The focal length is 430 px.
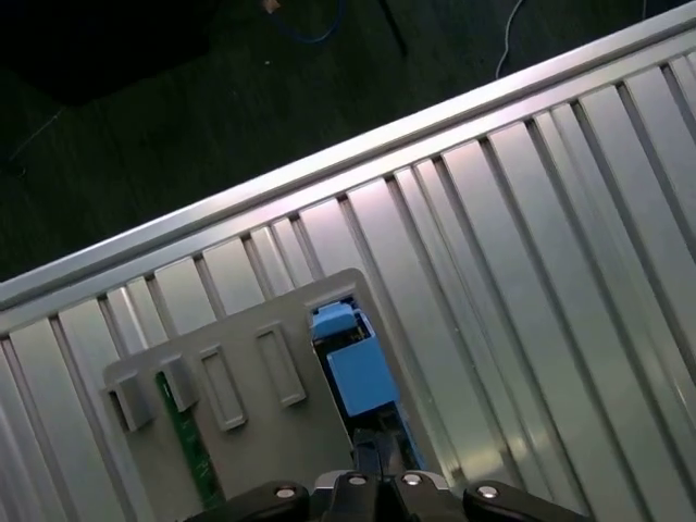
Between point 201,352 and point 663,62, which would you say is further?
point 663,62

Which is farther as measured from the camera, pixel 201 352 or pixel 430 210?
pixel 430 210

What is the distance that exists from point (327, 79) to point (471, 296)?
1.016 m

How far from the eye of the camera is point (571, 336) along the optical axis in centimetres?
33.0

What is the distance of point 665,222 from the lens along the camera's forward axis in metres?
0.332

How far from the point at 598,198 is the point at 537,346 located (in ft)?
0.410

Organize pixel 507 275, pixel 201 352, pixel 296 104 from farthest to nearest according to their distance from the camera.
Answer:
pixel 296 104, pixel 507 275, pixel 201 352

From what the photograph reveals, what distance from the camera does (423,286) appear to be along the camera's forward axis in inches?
12.92

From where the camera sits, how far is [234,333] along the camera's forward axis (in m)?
0.316

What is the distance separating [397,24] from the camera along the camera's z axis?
119.4cm

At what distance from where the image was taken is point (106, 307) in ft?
1.078

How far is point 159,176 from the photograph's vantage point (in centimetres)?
115.9

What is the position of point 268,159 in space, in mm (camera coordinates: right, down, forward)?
(-218, -290, 1163)

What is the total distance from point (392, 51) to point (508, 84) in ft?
3.171

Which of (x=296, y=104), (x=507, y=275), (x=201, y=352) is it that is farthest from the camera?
(x=296, y=104)

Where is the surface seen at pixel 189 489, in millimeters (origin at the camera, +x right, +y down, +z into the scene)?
(-116, 163, 310)

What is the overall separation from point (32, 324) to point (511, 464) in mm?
379

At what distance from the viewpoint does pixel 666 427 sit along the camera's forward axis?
32.6cm

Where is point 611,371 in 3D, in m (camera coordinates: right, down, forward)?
(0.202, 0.081, 0.327)

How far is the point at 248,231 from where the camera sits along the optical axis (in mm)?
329

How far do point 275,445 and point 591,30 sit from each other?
140.5 centimetres

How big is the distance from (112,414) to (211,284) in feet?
0.362
